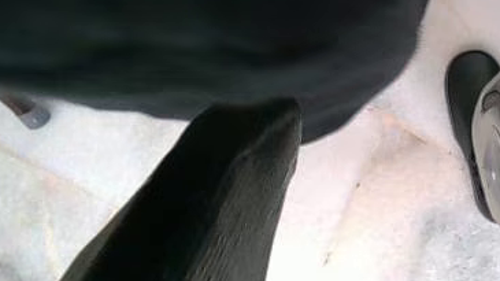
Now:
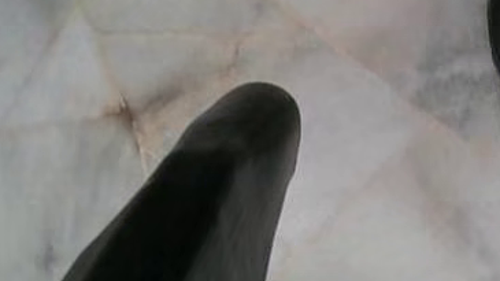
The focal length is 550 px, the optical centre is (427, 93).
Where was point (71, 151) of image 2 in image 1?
out of view
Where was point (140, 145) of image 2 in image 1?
out of view
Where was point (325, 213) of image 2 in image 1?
out of view
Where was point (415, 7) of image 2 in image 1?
[392, 276]
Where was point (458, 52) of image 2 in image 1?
out of view
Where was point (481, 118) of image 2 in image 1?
out of view
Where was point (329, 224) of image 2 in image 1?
out of view
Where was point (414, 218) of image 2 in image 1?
out of view
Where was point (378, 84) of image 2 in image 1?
out of view
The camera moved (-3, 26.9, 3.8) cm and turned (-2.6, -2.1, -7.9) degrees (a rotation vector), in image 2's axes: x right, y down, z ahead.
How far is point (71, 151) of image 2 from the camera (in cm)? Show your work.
Same point in image 1: out of view, so can't triangulate
Depth by eye ≈ 64.4 cm
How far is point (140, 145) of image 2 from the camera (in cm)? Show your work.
Same point in image 1: out of view, so can't triangulate
Depth by eye ≈ 63.7 cm
